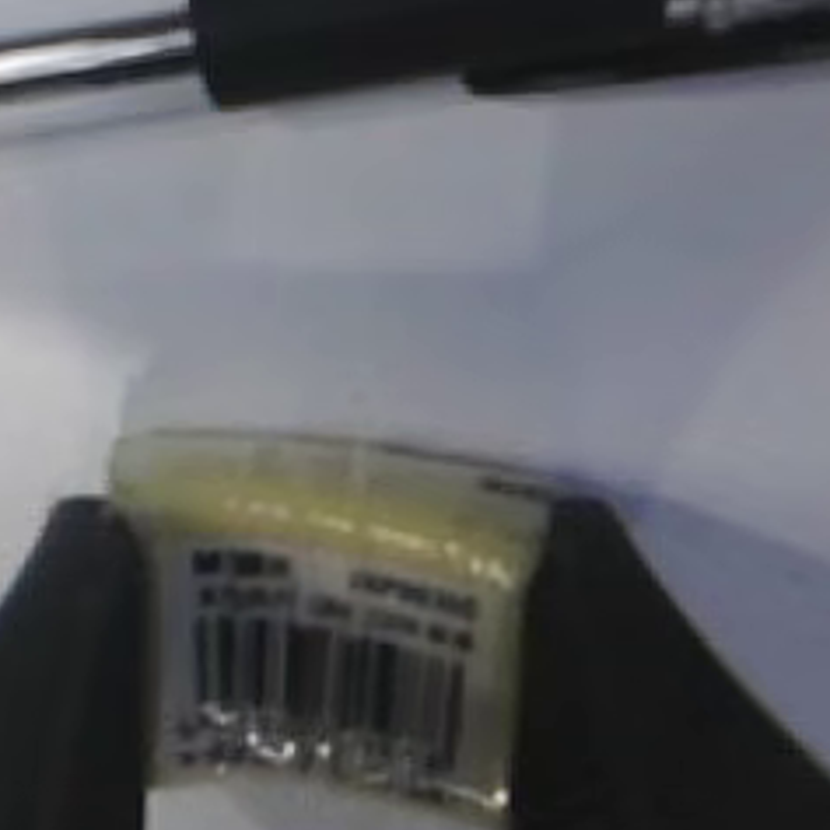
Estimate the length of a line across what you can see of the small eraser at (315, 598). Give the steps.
Actual size ≈ 2.2 cm
Endpoints: (293, 772), (337, 439)
Apparent size = √((337 − 293)² + (772 − 439)²) = 336 px
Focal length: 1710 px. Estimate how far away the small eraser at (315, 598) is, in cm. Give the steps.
Distance from the camera = focal length × actual size ÷ apparent size = 1710 × 2.2 ÷ 336 = 11.2 cm
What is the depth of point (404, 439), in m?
0.12
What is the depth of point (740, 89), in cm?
11.1
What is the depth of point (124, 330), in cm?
12.0
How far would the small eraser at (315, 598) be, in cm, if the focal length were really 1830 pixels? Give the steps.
Distance from the camera = focal length × actual size ÷ apparent size = 1830 × 2.2 ÷ 336 = 12.0 cm
